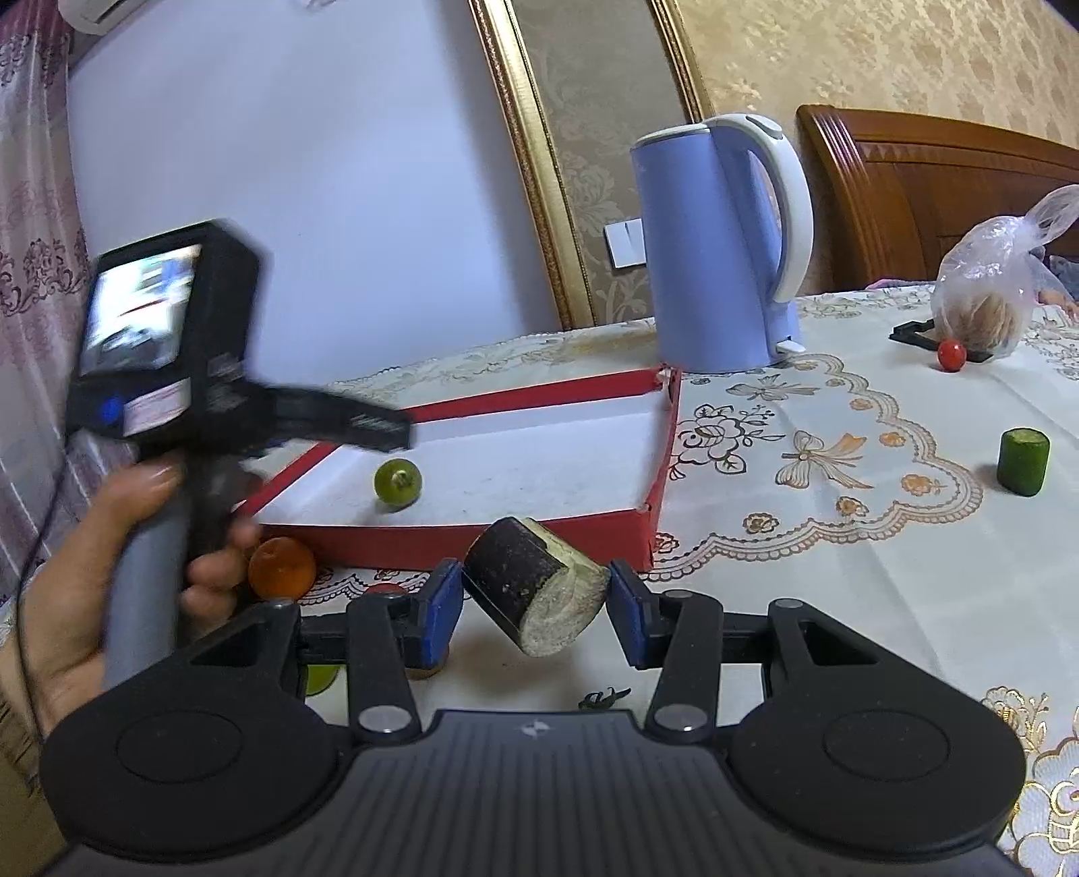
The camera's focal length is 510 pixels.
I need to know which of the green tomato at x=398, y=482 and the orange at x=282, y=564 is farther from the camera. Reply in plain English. Comparing the orange at x=282, y=564 and the green tomato at x=398, y=482, the more distant object is the green tomato.
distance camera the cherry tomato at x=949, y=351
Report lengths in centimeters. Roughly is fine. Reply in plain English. The estimated depth of the cherry tomato at x=949, y=351 from the camera is 31 centimeters.
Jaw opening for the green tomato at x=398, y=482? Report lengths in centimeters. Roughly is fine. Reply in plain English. The green tomato at x=398, y=482 is approximately 3 centimeters in width.
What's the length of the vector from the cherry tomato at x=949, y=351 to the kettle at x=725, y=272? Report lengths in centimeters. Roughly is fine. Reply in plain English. Measured in 3D, the distance from the cherry tomato at x=949, y=351 to the kettle at x=725, y=272 is 22 centimeters.
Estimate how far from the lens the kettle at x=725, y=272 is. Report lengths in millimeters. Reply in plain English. Seen from the camera, the kettle at x=725, y=272 lies at a depth of 402 millimeters.
